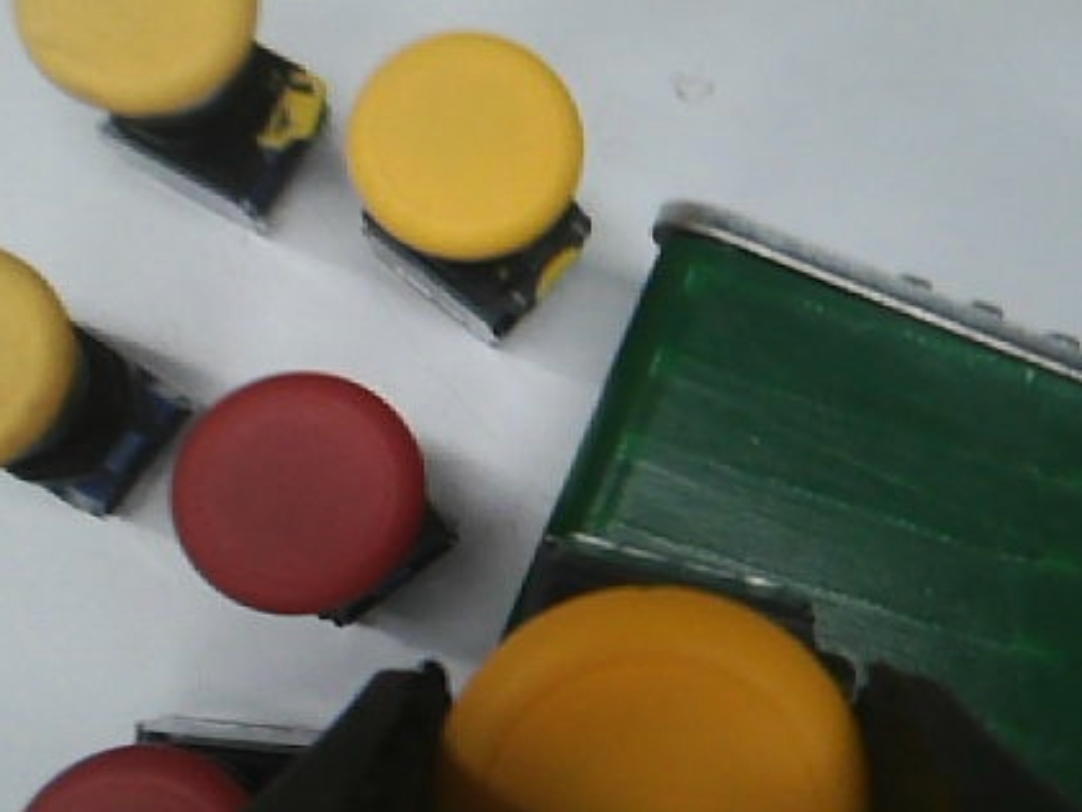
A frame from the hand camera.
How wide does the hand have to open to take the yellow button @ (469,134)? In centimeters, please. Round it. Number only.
4
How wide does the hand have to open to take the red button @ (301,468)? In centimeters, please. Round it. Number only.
4
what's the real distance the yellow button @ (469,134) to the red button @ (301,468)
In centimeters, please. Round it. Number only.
6
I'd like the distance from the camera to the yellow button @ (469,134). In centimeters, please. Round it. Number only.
20
